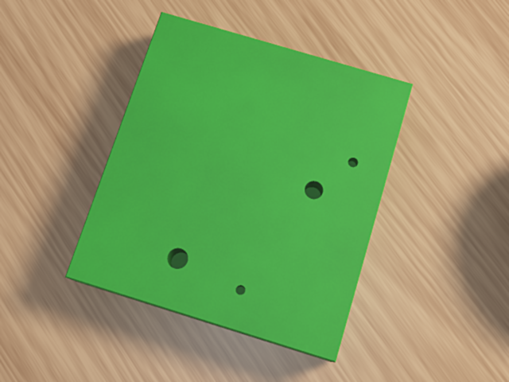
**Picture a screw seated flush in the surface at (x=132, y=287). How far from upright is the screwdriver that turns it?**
approx. 0 degrees

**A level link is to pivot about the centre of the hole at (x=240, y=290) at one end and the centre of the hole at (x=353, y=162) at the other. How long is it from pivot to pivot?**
approx. 0.07 m

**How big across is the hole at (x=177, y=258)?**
approx. 0.01 m

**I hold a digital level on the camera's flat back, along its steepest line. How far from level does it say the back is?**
approx. 12 degrees

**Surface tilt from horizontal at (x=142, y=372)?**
approx. 0 degrees

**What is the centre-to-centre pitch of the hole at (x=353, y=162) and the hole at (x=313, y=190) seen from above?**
approx. 0.02 m

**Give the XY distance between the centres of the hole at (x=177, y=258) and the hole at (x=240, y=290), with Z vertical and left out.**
approx. 0.03 m

